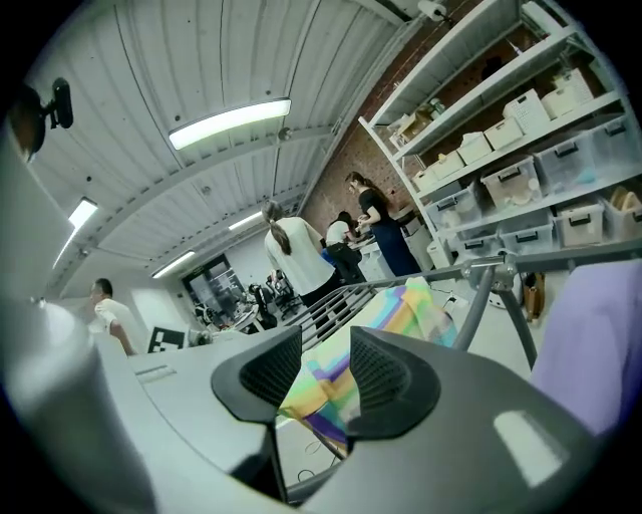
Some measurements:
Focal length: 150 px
- camera to the cloth at pixel (403, 302) distance pls
- Maybe 0.26 meters.
- How far is the spot at (335, 215) from where the picture was taken?
- The camera is 3.65 meters from the spot at (335, 215).
- Please tell me whether the spot at (279, 277) or the spot at (376, 199) is farther from the camera.
- The spot at (279, 277) is deeper.
- From the camera, how far is the spot at (421, 252)?
- The camera is 1.74 meters from the spot at (421, 252).
- Check whether the distance from the camera to the spot at (361, 253) exceeds 5 meters. True or false?
- false
- Hey, which is nearer the camera, the spot at (366, 133) or the spot at (436, 300)?
- That would be the spot at (436, 300).
- Can you estimate how far the spot at (376, 199) is from the cloth at pixel (403, 302)?
- 1.38 meters
